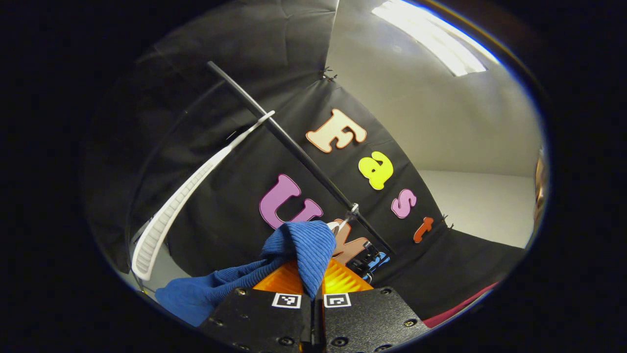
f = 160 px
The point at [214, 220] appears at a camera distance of 70.3 cm.
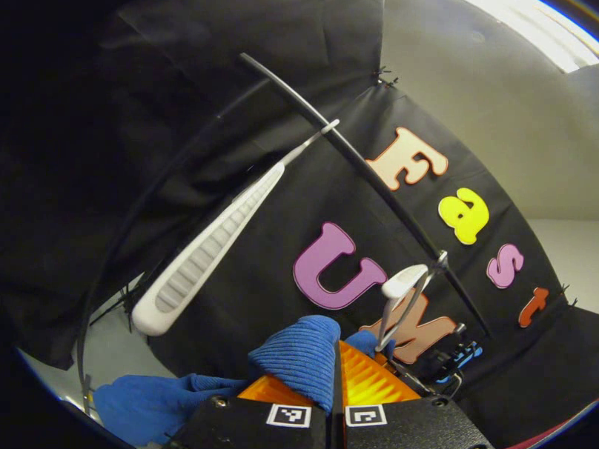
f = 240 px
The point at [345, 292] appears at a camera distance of 75.4 cm.
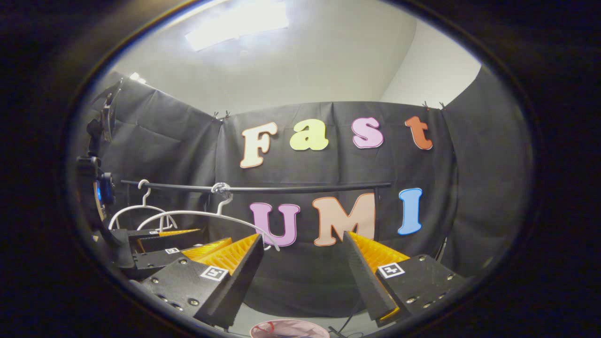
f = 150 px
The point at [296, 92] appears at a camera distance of 156.6 cm.
